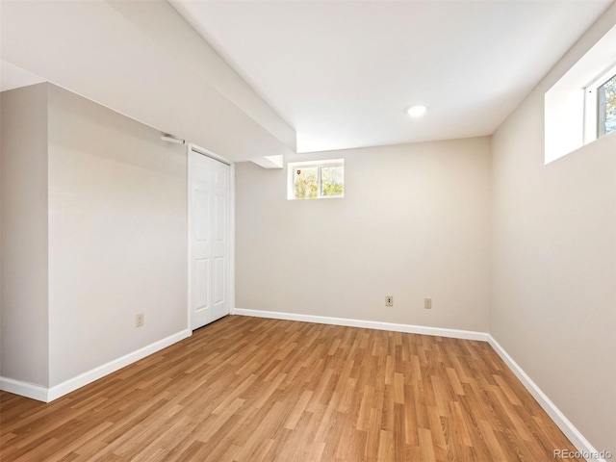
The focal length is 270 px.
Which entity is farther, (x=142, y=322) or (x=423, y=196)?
(x=423, y=196)

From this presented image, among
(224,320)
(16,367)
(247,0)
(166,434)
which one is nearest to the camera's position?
(247,0)

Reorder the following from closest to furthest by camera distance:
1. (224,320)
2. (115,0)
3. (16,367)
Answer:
1. (115,0)
2. (16,367)
3. (224,320)

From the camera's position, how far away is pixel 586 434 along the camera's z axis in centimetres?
146

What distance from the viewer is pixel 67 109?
6.70 ft

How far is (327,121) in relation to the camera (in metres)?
2.76

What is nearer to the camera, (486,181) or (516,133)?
(516,133)

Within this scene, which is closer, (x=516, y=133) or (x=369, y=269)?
(x=516, y=133)

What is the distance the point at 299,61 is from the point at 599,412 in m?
2.58

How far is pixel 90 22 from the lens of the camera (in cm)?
114

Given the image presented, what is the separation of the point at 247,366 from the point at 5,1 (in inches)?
105

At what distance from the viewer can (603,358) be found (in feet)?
4.48

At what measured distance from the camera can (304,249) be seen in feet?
12.6

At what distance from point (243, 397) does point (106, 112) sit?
2.59m

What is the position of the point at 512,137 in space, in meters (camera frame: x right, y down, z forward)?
(1.91, -0.88, 2.53)

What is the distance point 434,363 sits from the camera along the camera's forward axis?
8.51ft

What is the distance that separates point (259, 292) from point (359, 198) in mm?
1997

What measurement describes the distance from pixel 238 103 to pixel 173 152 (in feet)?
4.78

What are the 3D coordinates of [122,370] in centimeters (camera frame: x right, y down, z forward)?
(-165, 124, 242)

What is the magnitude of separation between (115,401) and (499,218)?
380cm

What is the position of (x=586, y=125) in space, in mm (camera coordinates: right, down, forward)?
(1838, -695, 1787)

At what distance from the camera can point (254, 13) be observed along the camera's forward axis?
4.55 ft

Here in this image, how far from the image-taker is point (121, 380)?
225cm
